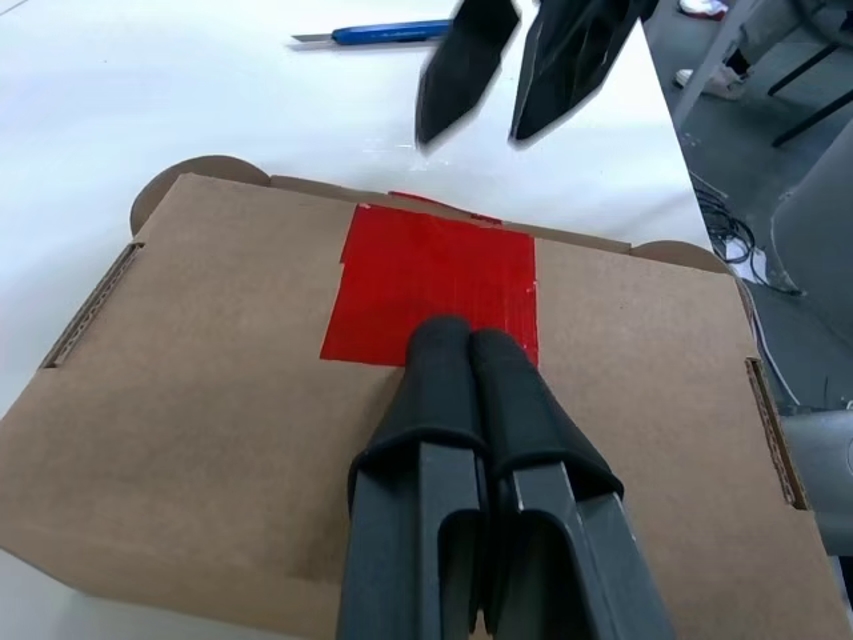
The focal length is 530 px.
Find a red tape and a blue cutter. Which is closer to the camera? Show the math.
Red tape: at (439, 280), depth ~ 12.3 cm
Blue cutter: at (387, 31), depth ~ 32.5 cm
Depths: 12.3 < 32.5
Closer: red tape
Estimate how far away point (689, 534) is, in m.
0.094
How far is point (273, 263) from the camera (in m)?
0.122
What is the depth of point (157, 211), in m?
0.130
